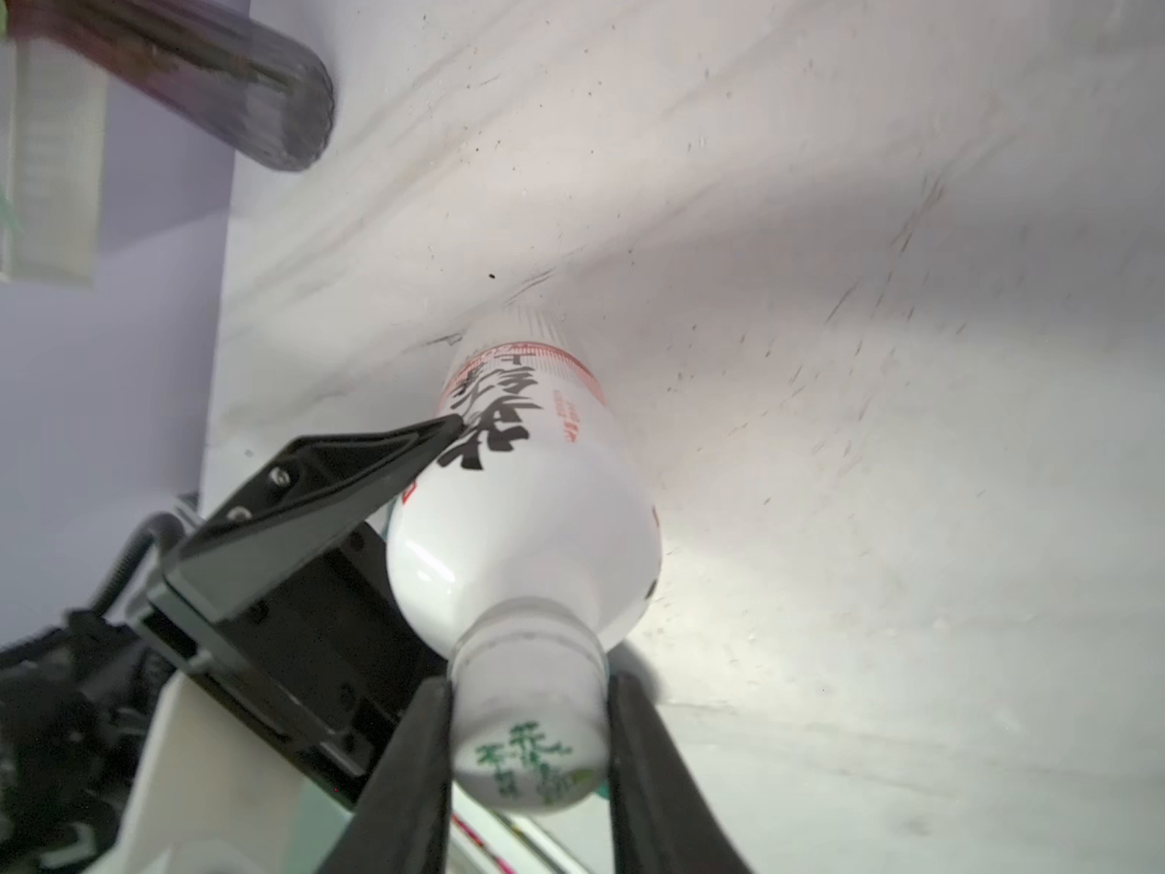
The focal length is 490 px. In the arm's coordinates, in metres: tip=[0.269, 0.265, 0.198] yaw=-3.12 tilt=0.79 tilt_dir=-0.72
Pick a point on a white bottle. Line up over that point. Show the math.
White bottle: pixel (526, 530)
Going straight down, the gripper lands at: (529, 705)
Gap right in the picture: about -0.012 m
Gap up in the picture: about 0.029 m
Picture right, in the arm's axes = (cos(yaw), sin(yaw)) = (cos(-3.12), sin(-3.12)) = (-1.000, -0.022)
Picture up, in the arm's axes = (-sin(yaw), cos(yaw)) = (0.022, -1.000)
Move = gap right * picture right + gap up * picture up = -0.012 * (-1.000, -0.022) + 0.029 * (0.022, -1.000) = (0.013, -0.029) m
New position = tip + move = (0.269, 0.265) + (0.013, -0.029) = (0.282, 0.236) m
Length of the move = sqrt(0.013^2 + (-0.029)^2) = 0.032 m
Lined up already (within 0.02 m)? 0.032 >= 0.02, so no
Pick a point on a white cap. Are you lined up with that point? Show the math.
White cap: pixel (531, 750)
Going straight down, the gripper lands at: (529, 705)
Gap right in the picture: about 0.009 m
Gap up in the picture: about 0.002 m
Picture right, in the arm's axes = (cos(yaw), sin(yaw)) = (cos(-3.12), sin(-3.12)) = (-1.000, -0.022)
Picture up, in the arm's axes = (-sin(yaw), cos(yaw)) = (0.022, -1.000)
Move = gap right * picture right + gap up * picture up = 0.009 * (-1.000, -0.022) + 0.002 * (0.022, -1.000) = (-0.009, -0.002) m
New position = tip + move = (0.269, 0.265) + (-0.009, -0.002) = (0.260, 0.263) m
Length of the move = sqrt((-0.009)^2 + (-0.002)^2) = 0.009 m
Lined up (within 0.02 m)? 0.009 < 0.02, so yes
